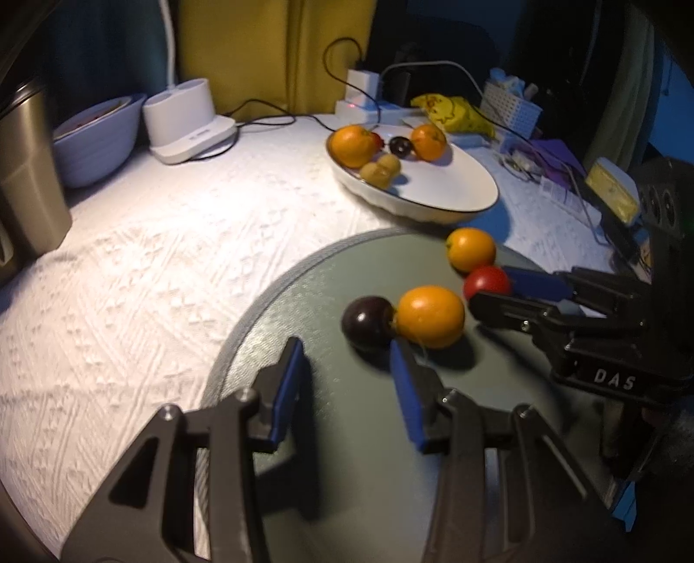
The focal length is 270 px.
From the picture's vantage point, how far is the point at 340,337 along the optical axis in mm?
140

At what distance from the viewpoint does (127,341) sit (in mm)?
114

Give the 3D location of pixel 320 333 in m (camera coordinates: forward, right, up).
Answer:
(0.140, -0.013, -0.028)

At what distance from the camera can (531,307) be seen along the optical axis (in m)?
0.112

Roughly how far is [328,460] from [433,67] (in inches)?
20.45

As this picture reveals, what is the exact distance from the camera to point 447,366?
136 millimetres

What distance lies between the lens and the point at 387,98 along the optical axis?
373 millimetres

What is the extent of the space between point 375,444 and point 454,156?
1.005 feet

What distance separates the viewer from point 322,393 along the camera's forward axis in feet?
0.394

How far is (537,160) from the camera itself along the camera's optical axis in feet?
1.107

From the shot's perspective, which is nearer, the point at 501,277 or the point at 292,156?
the point at 501,277

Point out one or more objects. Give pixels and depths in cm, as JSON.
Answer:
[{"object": "round grey mat", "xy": [304, 433], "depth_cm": 10.7}, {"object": "red tomato", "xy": [486, 281], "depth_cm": 14.7}, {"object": "dark plum", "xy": [369, 323], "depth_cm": 12.1}]

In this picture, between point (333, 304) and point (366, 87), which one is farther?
point (366, 87)

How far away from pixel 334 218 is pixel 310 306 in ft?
0.273

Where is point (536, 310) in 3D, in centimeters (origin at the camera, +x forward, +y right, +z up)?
(11.0, 9.8, -1.6)

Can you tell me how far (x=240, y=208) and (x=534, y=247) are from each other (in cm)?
28.5

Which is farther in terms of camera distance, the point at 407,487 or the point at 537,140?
the point at 537,140

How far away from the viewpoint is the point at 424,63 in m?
0.284
